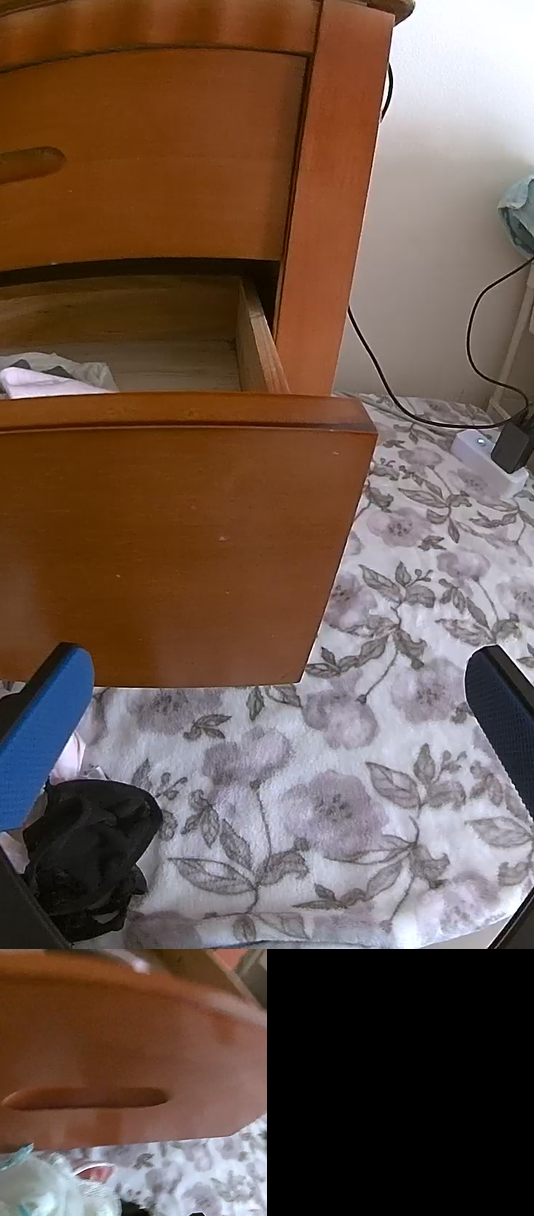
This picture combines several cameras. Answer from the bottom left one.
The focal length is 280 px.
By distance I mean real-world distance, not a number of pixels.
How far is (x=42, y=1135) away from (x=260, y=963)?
0.868 m

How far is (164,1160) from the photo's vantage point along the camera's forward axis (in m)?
0.382

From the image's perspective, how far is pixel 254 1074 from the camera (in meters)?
0.184

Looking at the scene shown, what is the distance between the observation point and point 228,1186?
410 millimetres

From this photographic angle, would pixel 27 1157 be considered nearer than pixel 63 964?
No

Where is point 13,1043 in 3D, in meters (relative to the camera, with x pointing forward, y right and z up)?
(0.101, -0.045, 0.016)

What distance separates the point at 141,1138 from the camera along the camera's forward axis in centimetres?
22.4

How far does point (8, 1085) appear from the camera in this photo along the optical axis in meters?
0.120

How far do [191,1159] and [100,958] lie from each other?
1.031 ft

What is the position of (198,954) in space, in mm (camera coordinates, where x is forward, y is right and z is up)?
(318, 86, 158)

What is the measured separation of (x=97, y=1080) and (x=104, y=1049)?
0.023 meters

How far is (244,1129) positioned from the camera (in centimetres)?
50.8

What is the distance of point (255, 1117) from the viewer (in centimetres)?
25.9

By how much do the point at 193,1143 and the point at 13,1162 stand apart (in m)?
0.312

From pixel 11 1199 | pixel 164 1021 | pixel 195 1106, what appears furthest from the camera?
pixel 195 1106

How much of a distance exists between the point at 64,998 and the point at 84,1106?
8.0cm

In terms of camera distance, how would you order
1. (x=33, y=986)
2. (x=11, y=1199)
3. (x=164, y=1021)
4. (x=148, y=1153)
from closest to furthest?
1. (x=33, y=986)
2. (x=164, y=1021)
3. (x=11, y=1199)
4. (x=148, y=1153)

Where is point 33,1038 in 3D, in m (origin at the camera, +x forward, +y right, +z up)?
(0.103, -0.037, 0.018)

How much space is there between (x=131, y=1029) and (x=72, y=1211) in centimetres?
11.3

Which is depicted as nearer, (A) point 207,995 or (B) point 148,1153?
(A) point 207,995

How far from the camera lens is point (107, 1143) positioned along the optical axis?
0.212 m

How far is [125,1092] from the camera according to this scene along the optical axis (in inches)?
6.22
